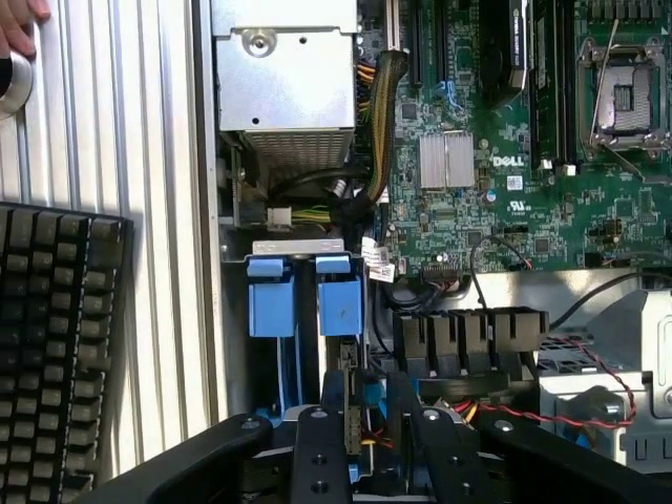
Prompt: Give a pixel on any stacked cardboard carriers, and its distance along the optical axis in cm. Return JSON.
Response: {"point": null, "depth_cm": null}

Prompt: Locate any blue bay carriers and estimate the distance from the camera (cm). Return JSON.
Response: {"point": [339, 299], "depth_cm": 20.5}

